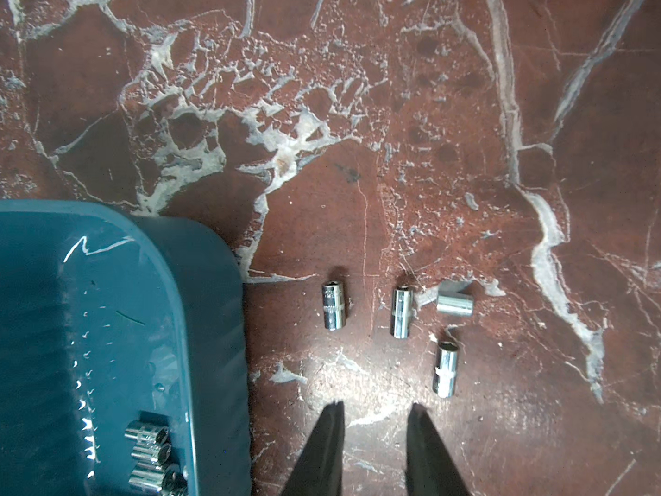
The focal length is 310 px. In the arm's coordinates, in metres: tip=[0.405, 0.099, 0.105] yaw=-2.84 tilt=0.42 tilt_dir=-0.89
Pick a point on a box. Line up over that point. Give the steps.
Box: pixel (214, 305)
Spot straight below the gripper: (398, 327)
Gap right in the image ≈ -0.090 m
Gap up in the image ≈ 0.016 m
Image right, in the arm's axes = (cos(yaw), sin(yaw)) = (cos(-2.84), sin(-2.84)) = (-0.955, -0.297)
Image up, in the arm's axes = (-sin(yaw), cos(yaw)) = (0.297, -0.955)
Move = gap right · image right + gap up · image up = -0.090 · (-0.955, -0.297) + 0.016 · (0.297, -0.955) = (0.091, 0.011) m
Goal = tip + move = (0.405, 0.099) + (0.091, 0.011) = (0.496, 0.110) m
Length of the move = √(0.091² + 0.011²) = 0.092 m
Lined up already (within 0.02 m)? 0.092 ≥ 0.02, so no
